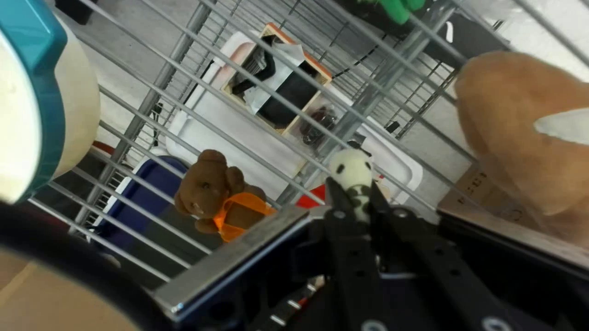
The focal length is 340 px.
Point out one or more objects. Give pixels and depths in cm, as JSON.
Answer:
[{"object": "glossy cream pot", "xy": [78, 106], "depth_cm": 17.6}, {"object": "soft-looking brown bear", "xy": [209, 193], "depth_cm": 19.3}]

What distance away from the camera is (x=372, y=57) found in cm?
82.9

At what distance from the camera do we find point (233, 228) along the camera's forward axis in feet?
0.664

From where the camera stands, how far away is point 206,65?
851 mm

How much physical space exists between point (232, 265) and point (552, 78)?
16.4cm

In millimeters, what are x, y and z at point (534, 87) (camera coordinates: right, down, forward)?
(109, -36, 154)

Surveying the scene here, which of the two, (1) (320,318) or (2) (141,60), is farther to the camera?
(2) (141,60)

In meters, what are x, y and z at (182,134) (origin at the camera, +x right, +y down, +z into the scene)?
(-0.212, -0.061, 0.640)

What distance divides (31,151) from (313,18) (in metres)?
0.703

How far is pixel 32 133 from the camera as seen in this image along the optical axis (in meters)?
0.151

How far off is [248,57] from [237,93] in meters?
0.065

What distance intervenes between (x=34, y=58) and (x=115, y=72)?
875mm

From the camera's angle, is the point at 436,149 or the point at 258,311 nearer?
the point at 258,311

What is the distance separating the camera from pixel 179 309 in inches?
3.20

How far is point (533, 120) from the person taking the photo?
15.3cm

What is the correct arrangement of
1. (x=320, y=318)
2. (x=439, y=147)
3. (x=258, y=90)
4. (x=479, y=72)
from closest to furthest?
(x=320, y=318) < (x=479, y=72) < (x=258, y=90) < (x=439, y=147)

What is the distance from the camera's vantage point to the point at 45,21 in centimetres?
14.1

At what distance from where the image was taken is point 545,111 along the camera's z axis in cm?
15.2
